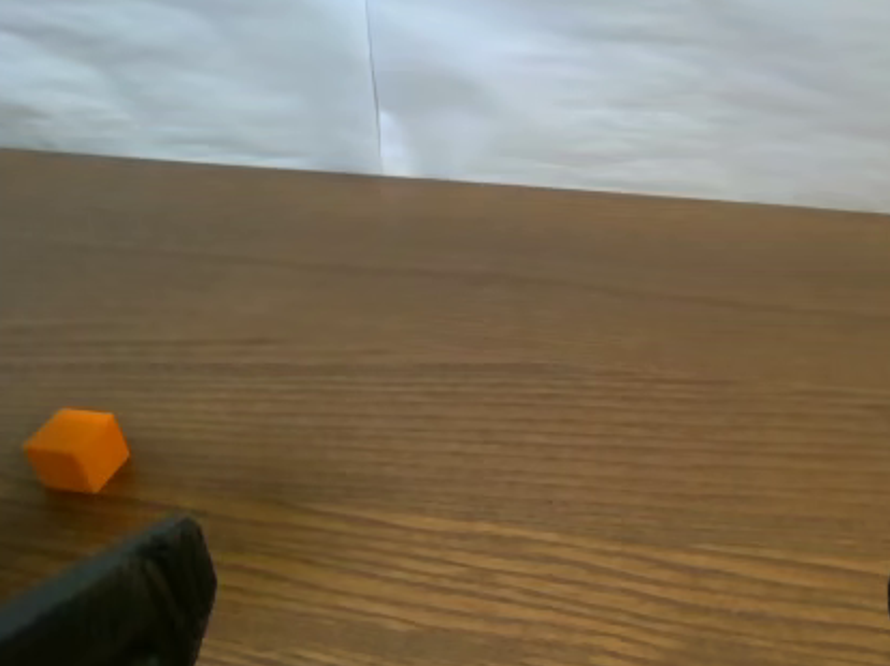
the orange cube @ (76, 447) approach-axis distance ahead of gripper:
0.176 m
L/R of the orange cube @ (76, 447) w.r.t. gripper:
left
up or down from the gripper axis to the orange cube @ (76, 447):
down
